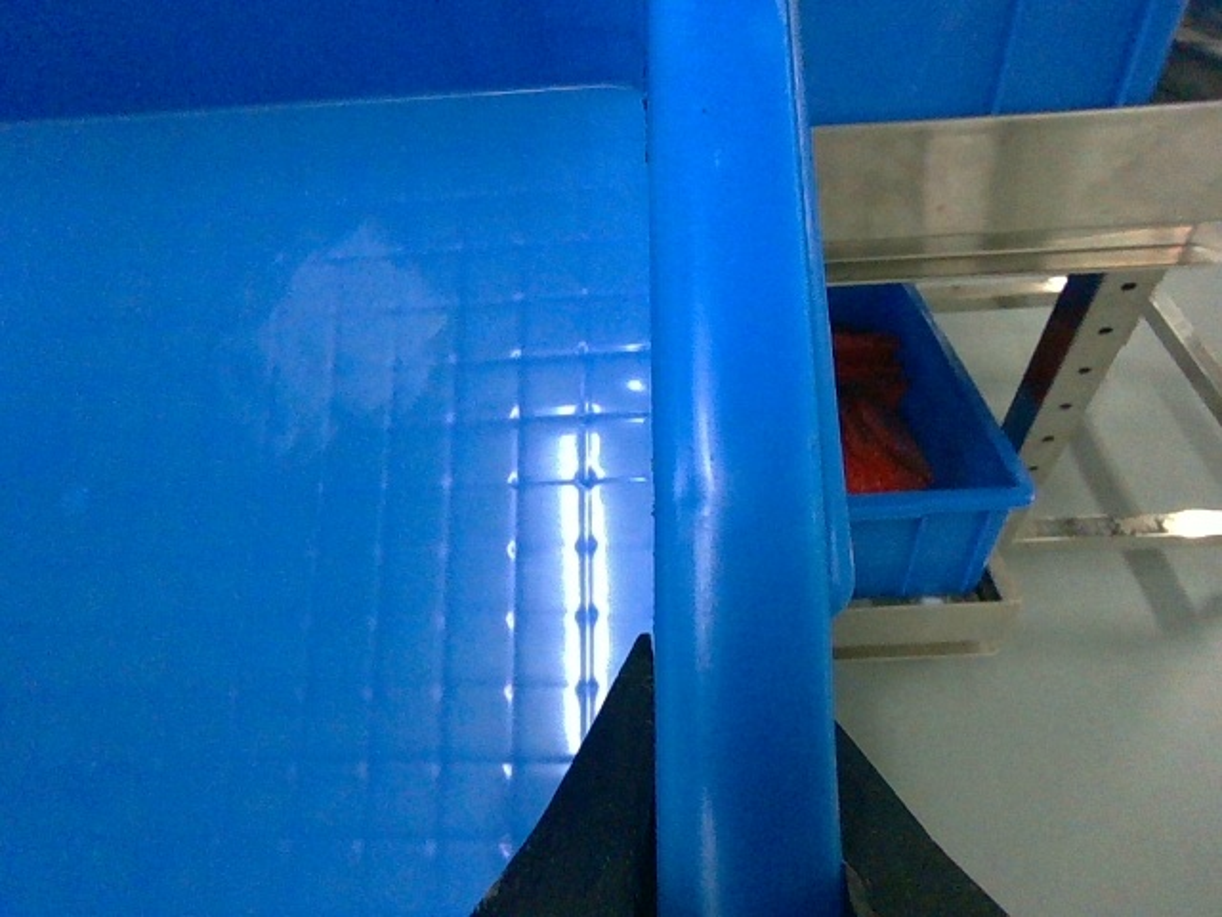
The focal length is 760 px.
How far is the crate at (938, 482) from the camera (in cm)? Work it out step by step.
Real size ≈ 35.2 cm
Edge pixels: (922, 302), (948, 593)
Apparent size = √((948 − 922)² + (593 − 302)²) = 292 px
Distance = focal length × real size / apparent size = 760 × 35.2 / 292 = 91.6 cm
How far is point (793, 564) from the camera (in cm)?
7.1
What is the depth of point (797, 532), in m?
0.072
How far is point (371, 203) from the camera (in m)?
0.269
